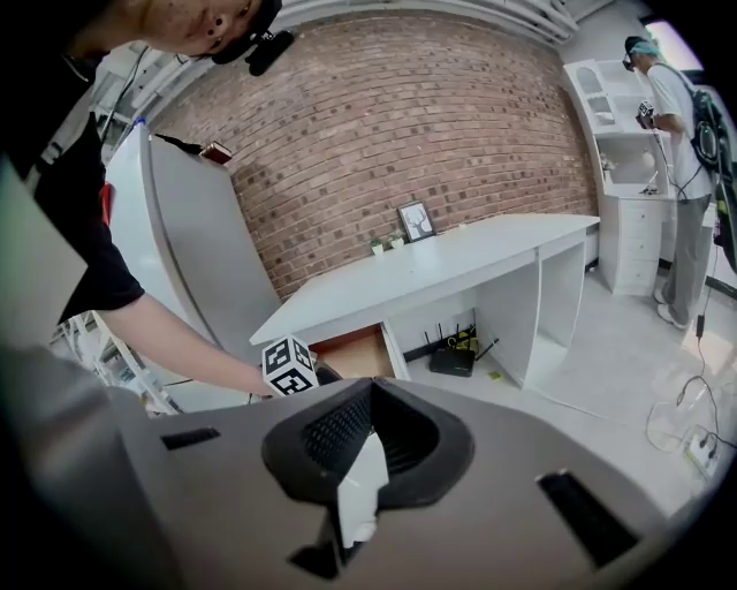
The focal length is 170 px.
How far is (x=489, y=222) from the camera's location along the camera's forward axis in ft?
2.491

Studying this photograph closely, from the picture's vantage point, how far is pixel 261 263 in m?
0.811

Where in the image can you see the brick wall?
(380,126)

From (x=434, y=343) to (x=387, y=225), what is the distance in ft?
2.574

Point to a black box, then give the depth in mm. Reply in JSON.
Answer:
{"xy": [451, 362], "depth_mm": 946}

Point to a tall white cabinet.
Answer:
(184, 255)

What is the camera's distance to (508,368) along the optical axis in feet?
2.454

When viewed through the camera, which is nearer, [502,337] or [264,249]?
[502,337]

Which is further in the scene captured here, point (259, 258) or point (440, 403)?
point (259, 258)

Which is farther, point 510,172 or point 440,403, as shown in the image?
point 510,172

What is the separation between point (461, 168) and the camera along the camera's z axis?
79.9cm

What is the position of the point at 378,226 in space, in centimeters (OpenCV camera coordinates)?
(2.3, -35.6, 88.1)

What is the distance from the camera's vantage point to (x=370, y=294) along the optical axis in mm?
419

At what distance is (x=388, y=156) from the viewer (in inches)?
29.85

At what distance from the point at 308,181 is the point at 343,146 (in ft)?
0.828

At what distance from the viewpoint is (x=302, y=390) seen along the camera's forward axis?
0.252 metres

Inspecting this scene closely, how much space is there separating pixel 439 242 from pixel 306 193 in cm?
68.6

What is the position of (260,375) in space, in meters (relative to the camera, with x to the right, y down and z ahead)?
(-0.194, 0.138, 0.256)

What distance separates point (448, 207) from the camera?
34.33 inches

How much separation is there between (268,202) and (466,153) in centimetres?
112.0
